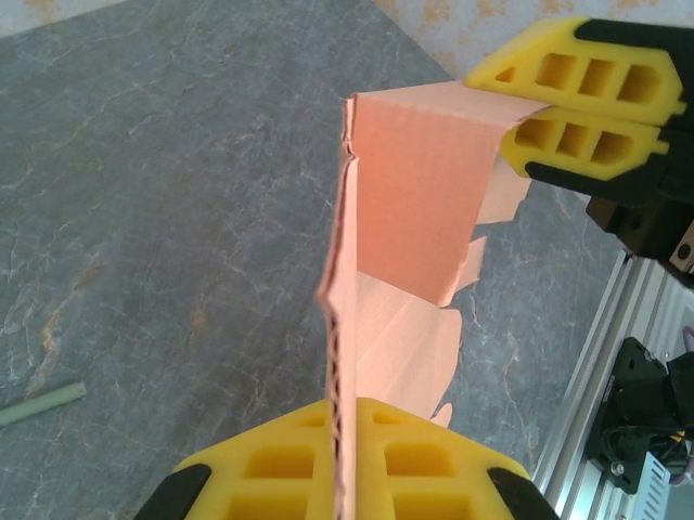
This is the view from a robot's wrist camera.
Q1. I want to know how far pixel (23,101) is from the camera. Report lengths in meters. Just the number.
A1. 0.405

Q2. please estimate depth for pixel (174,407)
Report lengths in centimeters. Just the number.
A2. 34.7

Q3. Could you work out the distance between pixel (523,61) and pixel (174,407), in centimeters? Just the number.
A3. 34.2

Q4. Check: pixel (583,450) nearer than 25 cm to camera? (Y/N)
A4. N

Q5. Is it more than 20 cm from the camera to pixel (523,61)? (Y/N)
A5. N

